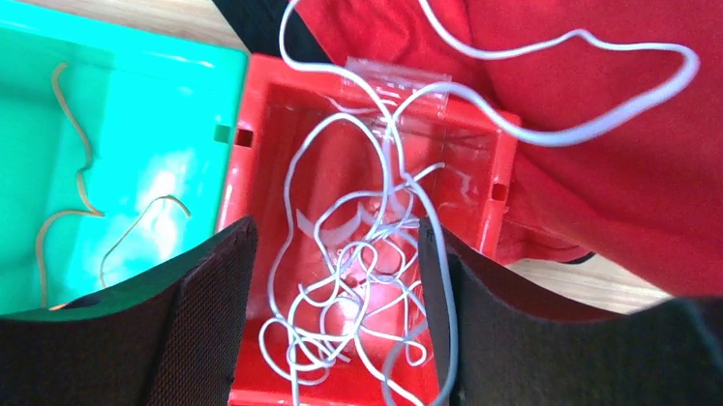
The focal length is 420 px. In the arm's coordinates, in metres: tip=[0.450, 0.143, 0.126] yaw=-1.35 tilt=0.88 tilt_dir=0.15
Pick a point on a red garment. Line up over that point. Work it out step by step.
Red garment: pixel (650, 195)
Going straight down, the gripper lands at: (331, 206)
Offset right in the image ~ 0.105 m
Offset up in the image ~ 0.011 m
Image right, in the arm's axes = (cos(yaw), sin(yaw)) = (cos(-1.35), sin(-1.35)) = (0.219, -0.976)
Image up, in the arm's axes = (-sin(yaw), cos(yaw)) = (0.976, 0.219)
Move = offset right * image right + offset up * image up = 0.105 * (0.219, -0.976) + 0.011 * (0.976, 0.219) = (0.034, -0.100) m
Target = tip + move = (0.450, 0.143) + (0.034, -0.100) = (0.484, 0.043) m
Length of the move = sqrt(0.034**2 + (-0.100)**2) = 0.106 m
Already lined up (within 0.02 m)? 0.106 >= 0.02, so no
